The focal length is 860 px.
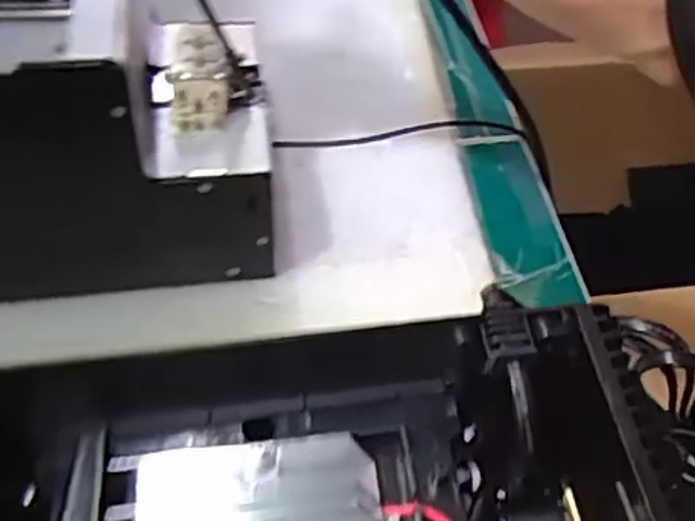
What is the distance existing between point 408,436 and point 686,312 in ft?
2.120

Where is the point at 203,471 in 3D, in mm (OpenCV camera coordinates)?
(-39, 58, 251)

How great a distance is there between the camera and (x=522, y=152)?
53.2 centimetres

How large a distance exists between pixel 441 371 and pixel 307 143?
0.254 meters

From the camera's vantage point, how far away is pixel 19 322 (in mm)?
430

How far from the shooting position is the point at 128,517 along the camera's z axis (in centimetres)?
24.3

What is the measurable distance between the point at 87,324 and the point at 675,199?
1077 millimetres

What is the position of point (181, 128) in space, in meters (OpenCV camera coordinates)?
(-0.077, -0.064, 0.416)

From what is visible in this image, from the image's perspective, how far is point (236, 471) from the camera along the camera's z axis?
0.251 metres

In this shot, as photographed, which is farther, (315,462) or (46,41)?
(46,41)

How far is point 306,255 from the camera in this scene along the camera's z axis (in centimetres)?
46.1

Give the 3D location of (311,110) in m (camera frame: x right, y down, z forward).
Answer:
(-0.021, -0.093, 0.526)

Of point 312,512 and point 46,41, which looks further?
point 46,41

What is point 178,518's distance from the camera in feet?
0.797

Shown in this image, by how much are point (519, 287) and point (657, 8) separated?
178 millimetres

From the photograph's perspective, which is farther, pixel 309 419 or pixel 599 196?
pixel 599 196

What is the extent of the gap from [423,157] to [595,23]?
18.2 cm

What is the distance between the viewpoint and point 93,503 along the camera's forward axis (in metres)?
0.241

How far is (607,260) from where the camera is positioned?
1.342m

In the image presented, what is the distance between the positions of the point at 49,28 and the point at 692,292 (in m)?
0.676

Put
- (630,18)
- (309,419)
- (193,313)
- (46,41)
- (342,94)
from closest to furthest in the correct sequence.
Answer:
(309,419) → (630,18) → (46,41) → (193,313) → (342,94)

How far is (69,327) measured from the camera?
1.405 ft

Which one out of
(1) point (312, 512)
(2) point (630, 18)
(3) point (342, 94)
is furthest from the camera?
(3) point (342, 94)
